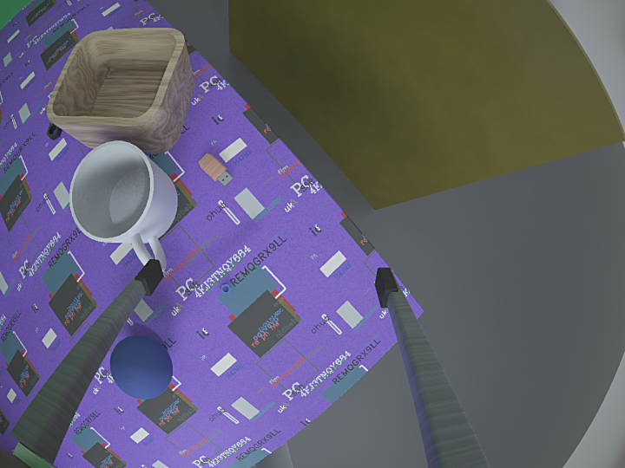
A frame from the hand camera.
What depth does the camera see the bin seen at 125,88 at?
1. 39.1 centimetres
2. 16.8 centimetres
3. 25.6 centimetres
3. 25.6 centimetres
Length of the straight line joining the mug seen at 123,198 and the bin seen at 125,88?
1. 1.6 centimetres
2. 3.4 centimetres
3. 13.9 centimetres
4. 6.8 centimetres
3. 13.9 centimetres
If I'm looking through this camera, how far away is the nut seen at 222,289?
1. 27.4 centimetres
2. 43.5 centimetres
1. 27.4 centimetres
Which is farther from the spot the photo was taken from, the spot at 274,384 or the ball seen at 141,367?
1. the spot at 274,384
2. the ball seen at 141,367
1. the spot at 274,384
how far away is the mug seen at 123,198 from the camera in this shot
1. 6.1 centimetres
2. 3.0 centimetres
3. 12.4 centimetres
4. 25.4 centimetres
4. 25.4 centimetres
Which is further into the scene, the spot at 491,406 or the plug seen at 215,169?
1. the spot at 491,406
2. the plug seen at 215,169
1. the spot at 491,406
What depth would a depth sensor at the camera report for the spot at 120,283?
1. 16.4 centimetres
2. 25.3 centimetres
2. 25.3 centimetres
